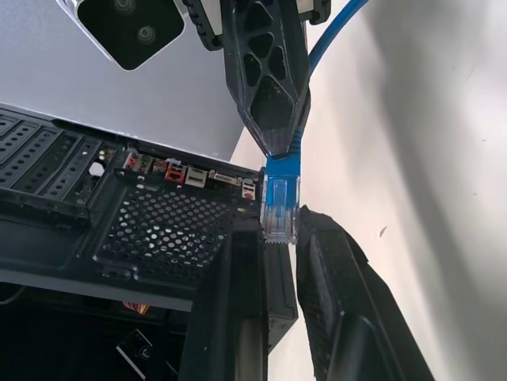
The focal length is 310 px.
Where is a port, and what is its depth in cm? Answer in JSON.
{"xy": [196, 176], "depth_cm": 32.5}
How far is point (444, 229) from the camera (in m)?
0.13
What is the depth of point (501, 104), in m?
0.12
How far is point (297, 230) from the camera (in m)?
0.09
